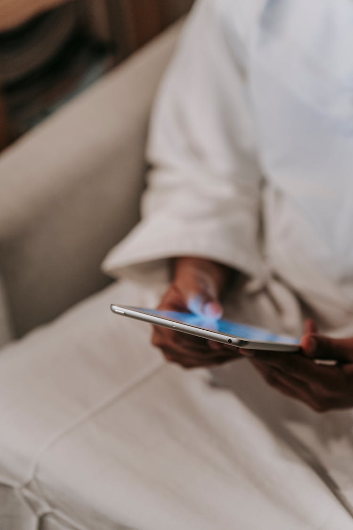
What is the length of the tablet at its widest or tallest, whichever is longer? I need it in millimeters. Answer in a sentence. It's about 215 mm long.
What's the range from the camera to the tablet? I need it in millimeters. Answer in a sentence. I'd estimate 957 mm.
